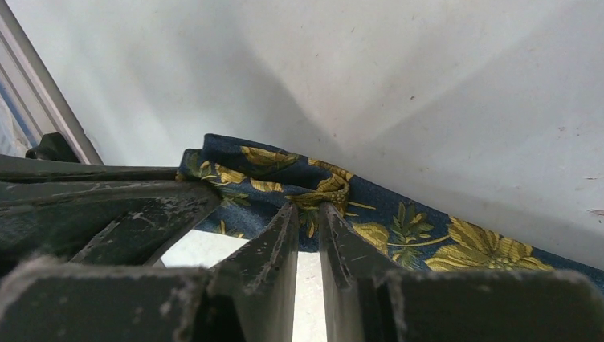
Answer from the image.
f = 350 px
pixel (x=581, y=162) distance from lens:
109 millimetres
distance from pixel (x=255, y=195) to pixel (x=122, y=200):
50 millimetres
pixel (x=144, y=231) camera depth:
138 millimetres
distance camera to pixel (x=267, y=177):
148 millimetres
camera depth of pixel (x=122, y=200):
130 millimetres
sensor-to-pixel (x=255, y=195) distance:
145 millimetres
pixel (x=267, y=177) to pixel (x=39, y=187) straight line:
80 millimetres
